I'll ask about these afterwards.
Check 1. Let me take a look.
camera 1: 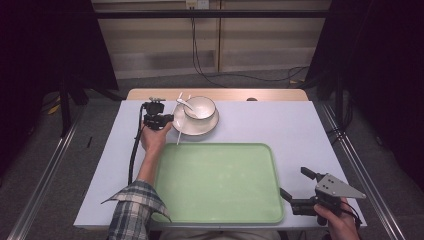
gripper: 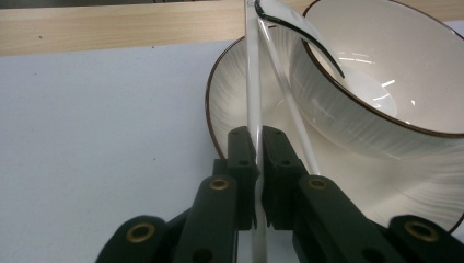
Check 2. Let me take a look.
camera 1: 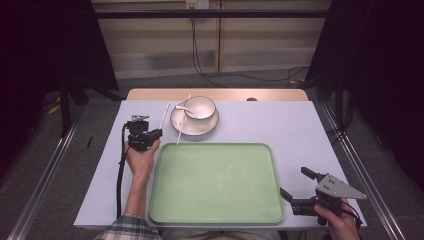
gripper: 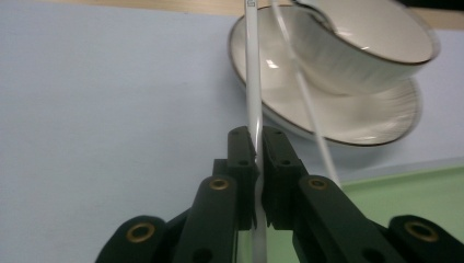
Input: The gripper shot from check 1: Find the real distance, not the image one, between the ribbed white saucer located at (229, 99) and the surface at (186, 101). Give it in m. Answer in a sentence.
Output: The distance of the ribbed white saucer located at (229, 99) from the surface at (186, 101) is about 0.036 m.
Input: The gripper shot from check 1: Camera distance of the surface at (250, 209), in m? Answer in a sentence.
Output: The z-distance from the camera to the surface at (250, 209) is 0.078 m.
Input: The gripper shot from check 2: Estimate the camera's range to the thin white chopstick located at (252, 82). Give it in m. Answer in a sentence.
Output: The distance between the lens and the thin white chopstick located at (252, 82) is 0.114 m.
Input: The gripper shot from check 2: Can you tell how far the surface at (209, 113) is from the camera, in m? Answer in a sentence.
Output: The surface at (209, 113) appears at a camera distance of 0.195 m.
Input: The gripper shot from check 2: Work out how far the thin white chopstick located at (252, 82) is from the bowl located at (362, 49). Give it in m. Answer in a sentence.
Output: A string stretched from the thin white chopstick located at (252, 82) to the bowl located at (362, 49) would measure 0.097 m.
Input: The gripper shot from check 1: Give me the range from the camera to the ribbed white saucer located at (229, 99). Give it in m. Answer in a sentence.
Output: Looking through the camera, the ribbed white saucer located at (229, 99) is about 0.176 m away.
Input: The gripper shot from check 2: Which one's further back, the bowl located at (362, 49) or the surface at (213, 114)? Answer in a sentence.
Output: Comparing the bowl located at (362, 49) with the surface at (213, 114), the object at greater depth is the surface at (213, 114).
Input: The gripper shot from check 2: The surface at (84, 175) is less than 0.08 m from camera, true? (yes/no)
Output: no
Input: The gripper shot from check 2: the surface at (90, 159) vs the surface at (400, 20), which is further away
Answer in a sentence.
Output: Checking the surface at (90, 159) against the surface at (400, 20), the farther from the camera turns out to be the surface at (400, 20).
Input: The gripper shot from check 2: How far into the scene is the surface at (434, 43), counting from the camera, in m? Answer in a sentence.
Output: Seen from the camera, the surface at (434, 43) lies at a depth of 0.190 m.
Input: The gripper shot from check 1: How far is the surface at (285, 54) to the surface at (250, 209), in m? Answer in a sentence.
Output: The Euclidean distance from the surface at (285, 54) to the surface at (250, 209) measures 0.158 m.
